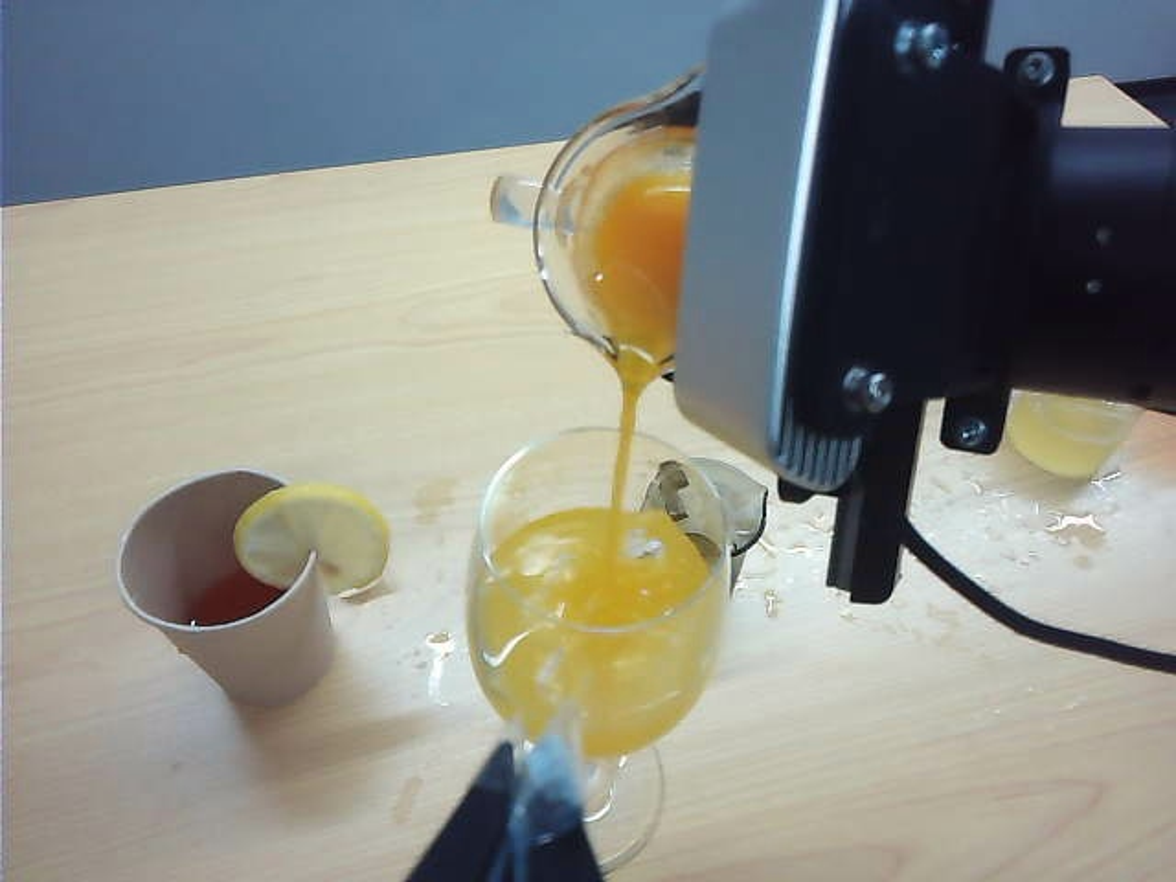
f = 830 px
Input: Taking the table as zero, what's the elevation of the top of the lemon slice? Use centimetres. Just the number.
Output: 11.4
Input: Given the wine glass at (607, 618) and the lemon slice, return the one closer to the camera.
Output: wine glass
